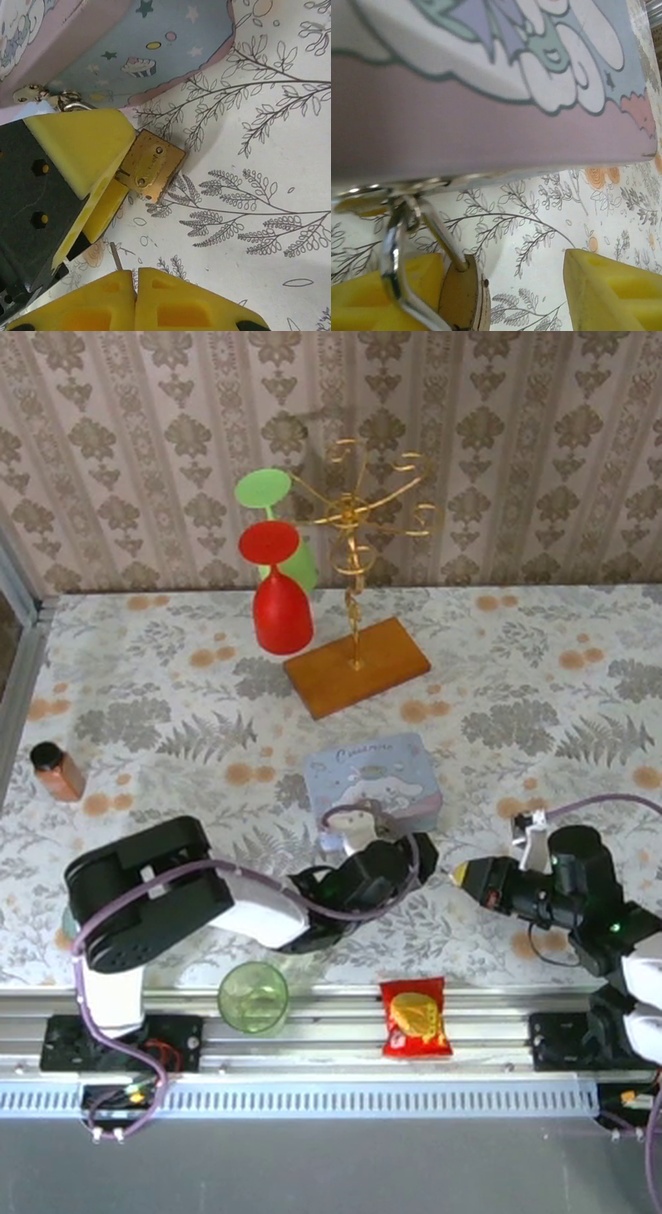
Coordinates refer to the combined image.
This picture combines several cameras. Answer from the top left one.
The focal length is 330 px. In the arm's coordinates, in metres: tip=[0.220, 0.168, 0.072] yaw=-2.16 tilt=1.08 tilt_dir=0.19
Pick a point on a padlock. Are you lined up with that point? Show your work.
Padlock: pixel (150, 165)
Going straight down, the gripper lands at: (254, 270)
Gap right in the image: about -0.046 m
Gap up in the image: about 0.050 m
Image right, in the arm's axes = (cos(yaw), sin(yaw)) = (cos(-2.16), sin(-2.16)) = (-0.556, -0.831)
Image up, in the arm's axes = (-sin(yaw), cos(yaw)) = (0.831, -0.556)
Move = gap right * image right + gap up * image up = -0.046 * (-0.556, -0.831) + 0.050 * (0.831, -0.556) = (0.067, 0.010) m
New position = tip + move = (0.220, 0.168) + (0.067, 0.010) = (0.287, 0.178) m
Distance to move = sqrt(0.067^2 + 0.010^2) = 0.068 m
Lined up (within 0.02 m)? 0.068 >= 0.02, so no
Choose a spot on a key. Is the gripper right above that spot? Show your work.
Key: pixel (112, 254)
Going straight down, the gripper lands at: (254, 270)
Gap right in the image: about -0.098 m
Gap up in the image: about 0.004 m
Image right, in the arm's axes = (cos(yaw), sin(yaw)) = (cos(-2.16), sin(-2.16)) = (-0.556, -0.831)
Image up, in the arm's axes = (-sin(yaw), cos(yaw)) = (0.831, -0.556)
Move = gap right * image right + gap up * image up = -0.098 * (-0.556, -0.831) + 0.004 * (0.831, -0.556) = (0.058, 0.079) m
New position = tip + move = (0.220, 0.168) + (0.058, 0.079) = (0.278, 0.247) m
Distance to move = sqrt(0.058^2 + 0.079^2) = 0.098 m
Lined up (within 0.02 m)? 0.098 >= 0.02, so no
